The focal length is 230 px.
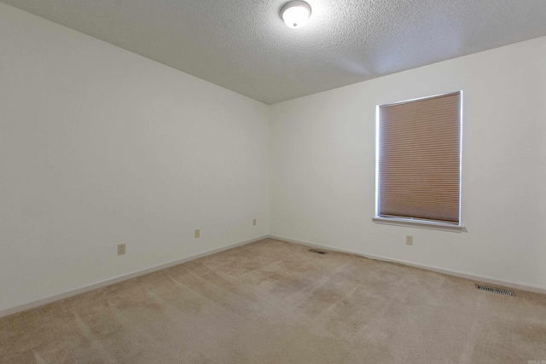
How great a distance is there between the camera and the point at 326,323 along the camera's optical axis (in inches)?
72.5

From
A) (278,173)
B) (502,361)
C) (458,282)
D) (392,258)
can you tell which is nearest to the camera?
(502,361)

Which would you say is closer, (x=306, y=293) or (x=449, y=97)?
(x=306, y=293)

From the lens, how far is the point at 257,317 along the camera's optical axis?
1.93m

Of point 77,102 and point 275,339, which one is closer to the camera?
point 275,339

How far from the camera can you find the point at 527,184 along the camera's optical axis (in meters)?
2.39

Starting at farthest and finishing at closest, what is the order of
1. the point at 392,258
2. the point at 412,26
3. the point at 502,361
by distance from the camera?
the point at 392,258 → the point at 412,26 → the point at 502,361

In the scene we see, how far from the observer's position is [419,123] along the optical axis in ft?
9.86

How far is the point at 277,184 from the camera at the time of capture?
14.6 feet

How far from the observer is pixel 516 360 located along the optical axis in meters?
1.46

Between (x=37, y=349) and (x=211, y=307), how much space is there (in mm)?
1136

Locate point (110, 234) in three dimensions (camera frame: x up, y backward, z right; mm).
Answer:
(-561, -2525, -1751)

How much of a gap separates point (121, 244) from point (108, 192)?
60cm

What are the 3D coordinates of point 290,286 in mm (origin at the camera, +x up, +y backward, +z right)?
(-1112, -2482, 185)

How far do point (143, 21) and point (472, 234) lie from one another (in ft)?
13.2

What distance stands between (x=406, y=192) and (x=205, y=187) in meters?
2.81

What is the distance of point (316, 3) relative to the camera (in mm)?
1875

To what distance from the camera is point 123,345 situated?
1595 millimetres

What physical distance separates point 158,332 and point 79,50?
2.70 m

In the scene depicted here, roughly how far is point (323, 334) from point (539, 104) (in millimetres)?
3029

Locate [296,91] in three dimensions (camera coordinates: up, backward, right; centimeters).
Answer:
(148, -383, 38)

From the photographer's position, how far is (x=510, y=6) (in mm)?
1877

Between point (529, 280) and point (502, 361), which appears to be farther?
point (529, 280)
